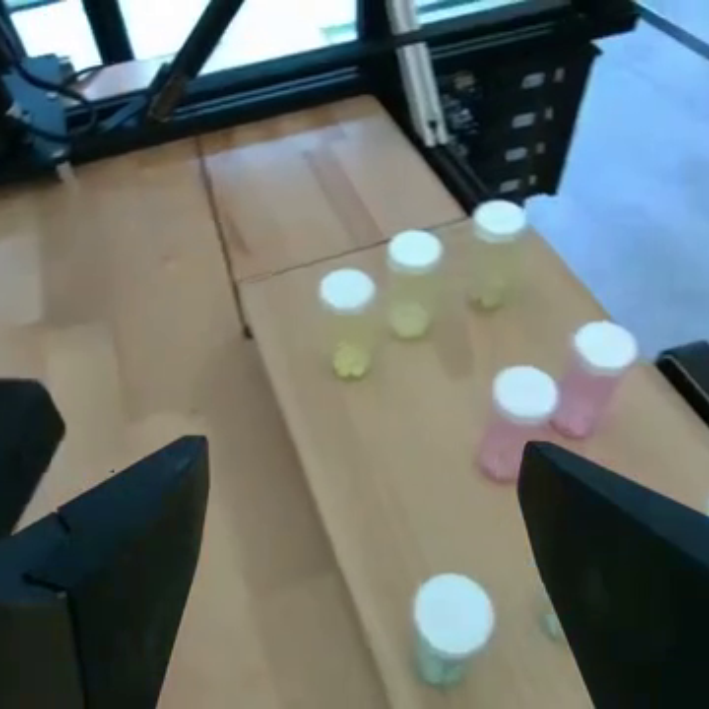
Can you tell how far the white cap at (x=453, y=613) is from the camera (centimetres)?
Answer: 21cm
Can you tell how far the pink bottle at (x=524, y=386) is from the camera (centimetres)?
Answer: 27cm
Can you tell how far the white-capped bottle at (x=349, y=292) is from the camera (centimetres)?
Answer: 31cm
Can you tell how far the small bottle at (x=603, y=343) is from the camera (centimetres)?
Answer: 28cm
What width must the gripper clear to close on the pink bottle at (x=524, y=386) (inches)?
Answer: 1in
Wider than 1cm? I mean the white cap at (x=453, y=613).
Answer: Yes
